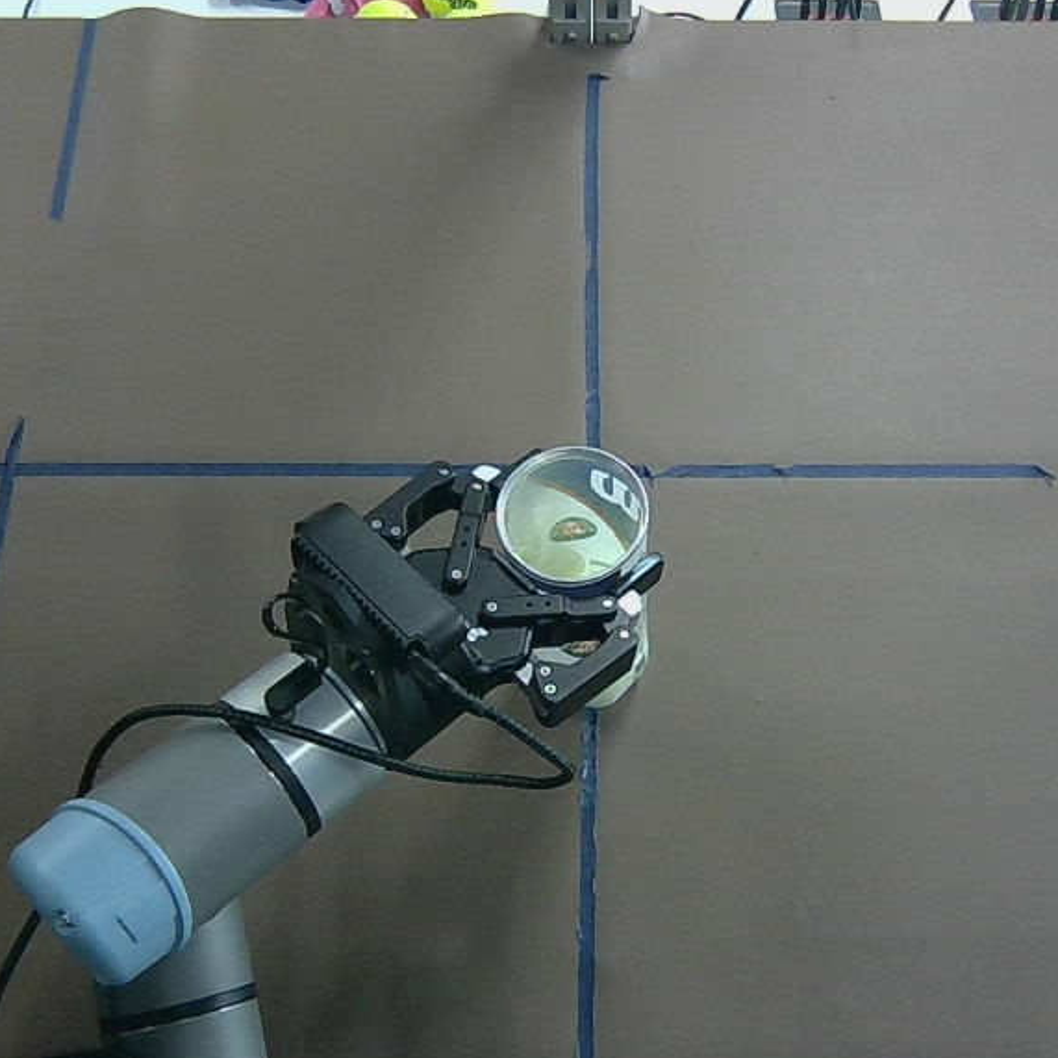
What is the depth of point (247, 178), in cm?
98.2
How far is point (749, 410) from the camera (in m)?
0.917
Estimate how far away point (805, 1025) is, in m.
0.767
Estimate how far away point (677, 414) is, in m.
0.914
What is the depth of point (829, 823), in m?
0.813
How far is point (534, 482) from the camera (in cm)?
68.1
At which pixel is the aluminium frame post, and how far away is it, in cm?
(590, 4), 99.4 cm
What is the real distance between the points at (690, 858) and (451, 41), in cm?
67.3
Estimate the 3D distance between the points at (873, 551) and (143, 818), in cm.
52.5
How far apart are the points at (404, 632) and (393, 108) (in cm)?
64.0
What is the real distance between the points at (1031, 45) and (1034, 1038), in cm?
75.8
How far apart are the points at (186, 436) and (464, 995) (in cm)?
43.0
